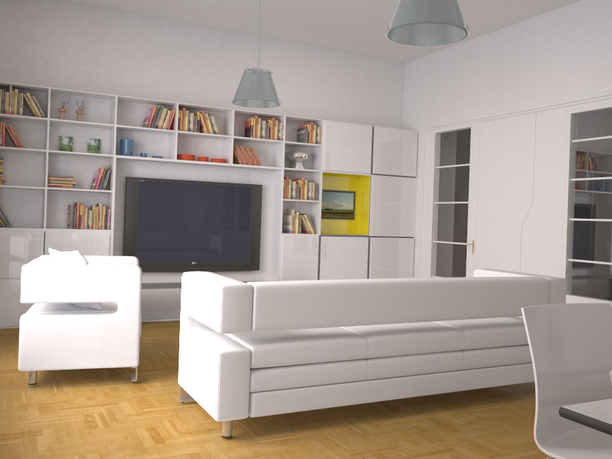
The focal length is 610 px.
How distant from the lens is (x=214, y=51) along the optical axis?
7522 millimetres

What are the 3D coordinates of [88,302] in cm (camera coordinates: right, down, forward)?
(-158, 53, 449)

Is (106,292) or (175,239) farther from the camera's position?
(175,239)

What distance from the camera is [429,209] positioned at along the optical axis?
8189mm

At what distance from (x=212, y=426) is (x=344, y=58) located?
598cm

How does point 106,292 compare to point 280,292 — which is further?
point 106,292

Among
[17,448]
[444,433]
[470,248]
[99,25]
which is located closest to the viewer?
[17,448]

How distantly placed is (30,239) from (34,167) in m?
0.82

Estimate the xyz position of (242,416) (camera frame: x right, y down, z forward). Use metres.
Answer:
(-0.34, 1.01, 3.34)

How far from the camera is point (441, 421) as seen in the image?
3.79 m

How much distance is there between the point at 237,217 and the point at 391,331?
4018 mm

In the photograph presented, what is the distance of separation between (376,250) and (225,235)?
206cm

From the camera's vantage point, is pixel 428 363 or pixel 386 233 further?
pixel 386 233

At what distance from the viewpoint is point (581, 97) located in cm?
603

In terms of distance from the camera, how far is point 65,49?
6.77m

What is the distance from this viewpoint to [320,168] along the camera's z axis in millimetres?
7826

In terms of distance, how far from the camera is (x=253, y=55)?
7.74m

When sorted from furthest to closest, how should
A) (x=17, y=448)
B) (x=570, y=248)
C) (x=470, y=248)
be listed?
(x=470, y=248) → (x=570, y=248) → (x=17, y=448)

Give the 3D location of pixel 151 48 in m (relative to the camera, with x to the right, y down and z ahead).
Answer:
(-1.81, -2.12, 7.19)

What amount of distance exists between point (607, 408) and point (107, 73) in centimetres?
653

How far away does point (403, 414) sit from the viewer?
12.8 feet

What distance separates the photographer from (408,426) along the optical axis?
12.0ft

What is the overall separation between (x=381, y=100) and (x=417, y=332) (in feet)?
17.6
